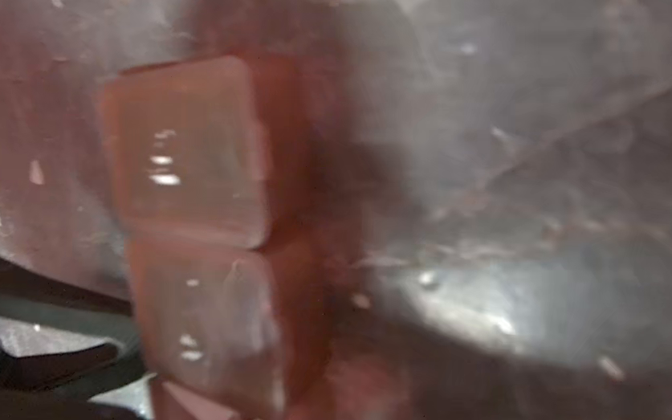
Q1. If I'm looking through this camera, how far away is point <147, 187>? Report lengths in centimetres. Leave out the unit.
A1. 9.4

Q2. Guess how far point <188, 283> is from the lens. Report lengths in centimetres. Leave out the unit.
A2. 9.6

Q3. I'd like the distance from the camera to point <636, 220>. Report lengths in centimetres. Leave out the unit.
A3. 7.8

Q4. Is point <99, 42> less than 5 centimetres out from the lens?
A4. No.

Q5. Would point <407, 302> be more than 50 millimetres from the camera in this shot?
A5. Yes.

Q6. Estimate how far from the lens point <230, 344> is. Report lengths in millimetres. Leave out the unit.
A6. 95

